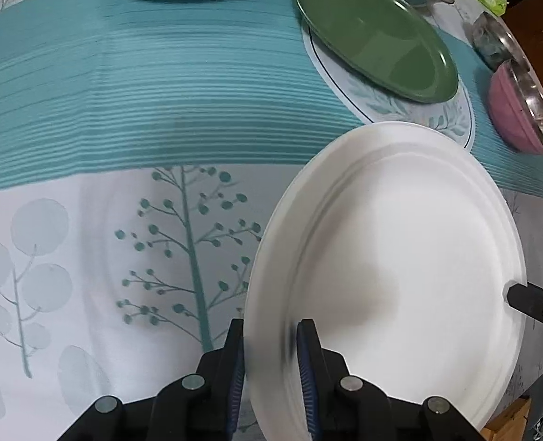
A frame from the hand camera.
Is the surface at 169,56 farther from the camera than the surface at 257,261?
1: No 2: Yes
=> 2
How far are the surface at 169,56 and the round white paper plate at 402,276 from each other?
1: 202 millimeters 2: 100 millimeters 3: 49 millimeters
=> 1
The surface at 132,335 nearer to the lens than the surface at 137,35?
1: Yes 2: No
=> 1
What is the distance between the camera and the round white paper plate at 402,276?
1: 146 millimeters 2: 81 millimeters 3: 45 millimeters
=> 1
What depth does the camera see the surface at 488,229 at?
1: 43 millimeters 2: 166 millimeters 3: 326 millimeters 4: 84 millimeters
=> 2
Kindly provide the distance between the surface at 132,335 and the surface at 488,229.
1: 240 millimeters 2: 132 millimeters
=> 1
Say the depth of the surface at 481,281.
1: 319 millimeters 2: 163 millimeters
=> 2
